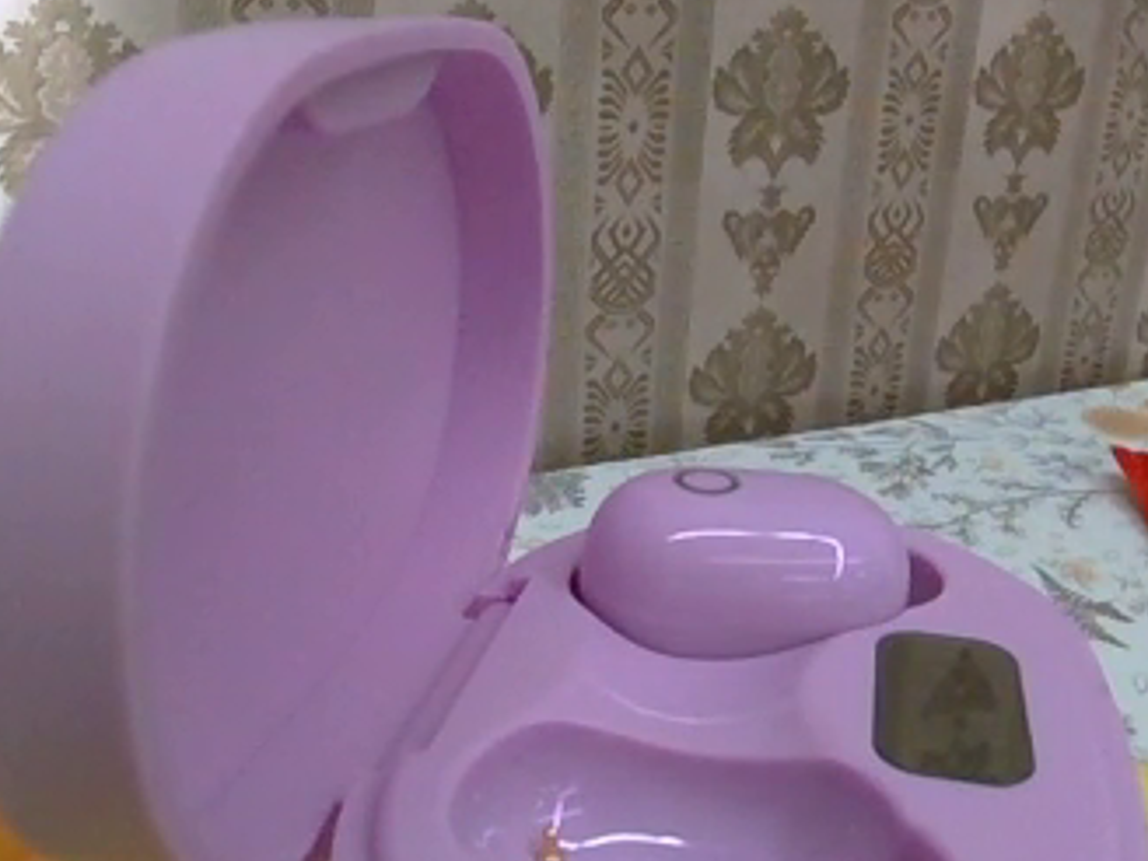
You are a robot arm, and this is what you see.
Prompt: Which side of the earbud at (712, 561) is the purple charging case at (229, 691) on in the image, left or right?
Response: Left

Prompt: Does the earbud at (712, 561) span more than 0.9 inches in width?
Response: No

